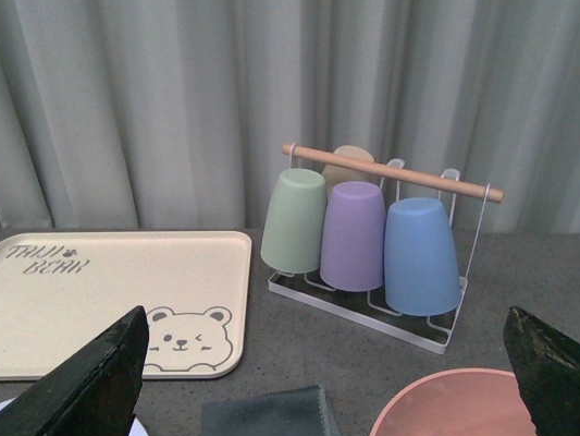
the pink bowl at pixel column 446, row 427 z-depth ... 34.4 centimeters
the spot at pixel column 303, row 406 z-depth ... 39.3 centimeters
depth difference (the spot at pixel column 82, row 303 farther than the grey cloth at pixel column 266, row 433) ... 16.6 centimeters
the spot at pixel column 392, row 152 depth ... 69.4 centimeters
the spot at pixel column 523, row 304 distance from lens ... 54.6 centimeters
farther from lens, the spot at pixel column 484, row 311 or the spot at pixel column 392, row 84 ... The spot at pixel column 392, row 84
